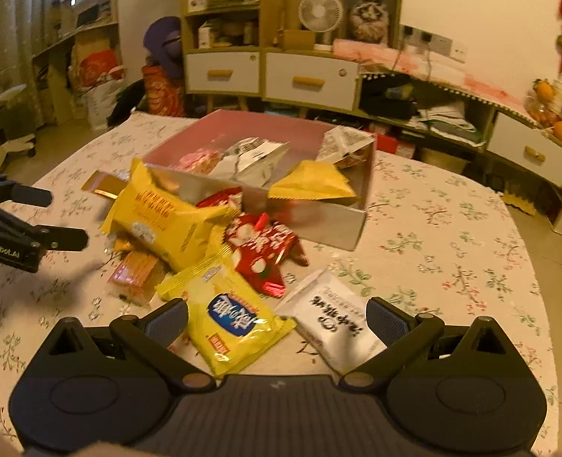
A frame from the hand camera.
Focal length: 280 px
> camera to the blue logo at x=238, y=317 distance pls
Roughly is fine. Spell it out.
seventeen centimetres
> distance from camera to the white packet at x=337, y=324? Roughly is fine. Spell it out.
seventeen centimetres
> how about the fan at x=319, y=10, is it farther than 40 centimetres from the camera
yes
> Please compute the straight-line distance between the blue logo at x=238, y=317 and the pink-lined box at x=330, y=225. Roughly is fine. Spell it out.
twelve centimetres
